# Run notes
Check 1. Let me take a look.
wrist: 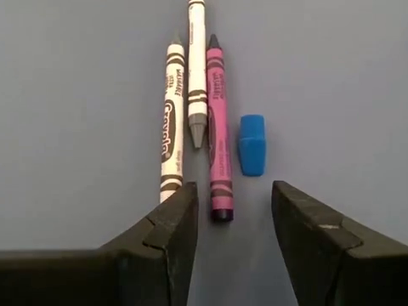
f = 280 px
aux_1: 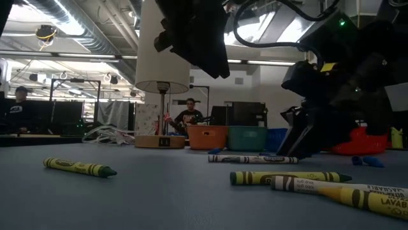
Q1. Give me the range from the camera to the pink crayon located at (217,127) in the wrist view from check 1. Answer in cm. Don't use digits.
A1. twelve centimetres

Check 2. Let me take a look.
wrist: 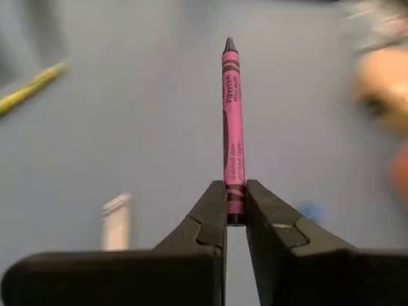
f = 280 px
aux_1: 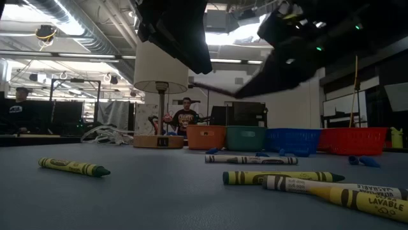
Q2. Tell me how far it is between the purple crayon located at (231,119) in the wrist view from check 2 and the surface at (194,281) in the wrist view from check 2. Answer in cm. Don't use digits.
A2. eight centimetres

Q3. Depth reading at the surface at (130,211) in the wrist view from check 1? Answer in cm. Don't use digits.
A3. eleven centimetres

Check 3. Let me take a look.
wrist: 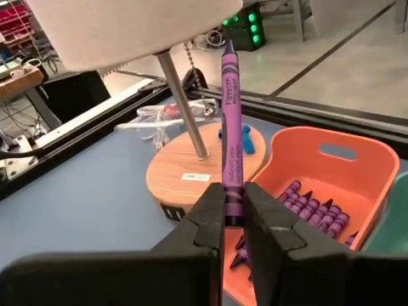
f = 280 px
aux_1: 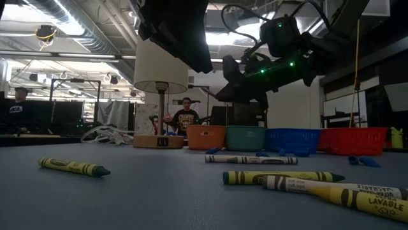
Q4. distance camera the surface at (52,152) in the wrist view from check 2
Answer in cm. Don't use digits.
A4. twenty-two centimetres

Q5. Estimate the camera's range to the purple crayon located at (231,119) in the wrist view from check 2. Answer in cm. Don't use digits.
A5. eleven centimetres

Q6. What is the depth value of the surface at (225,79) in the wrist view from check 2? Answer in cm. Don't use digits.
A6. twelve centimetres

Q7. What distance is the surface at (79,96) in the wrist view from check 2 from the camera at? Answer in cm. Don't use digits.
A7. twenty-seven centimetres

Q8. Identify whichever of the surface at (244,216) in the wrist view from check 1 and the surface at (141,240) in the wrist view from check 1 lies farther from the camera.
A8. the surface at (244,216) in the wrist view from check 1

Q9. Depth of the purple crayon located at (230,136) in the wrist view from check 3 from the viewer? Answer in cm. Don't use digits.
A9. eleven centimetres

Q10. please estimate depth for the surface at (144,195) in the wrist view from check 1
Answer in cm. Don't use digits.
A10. eleven centimetres

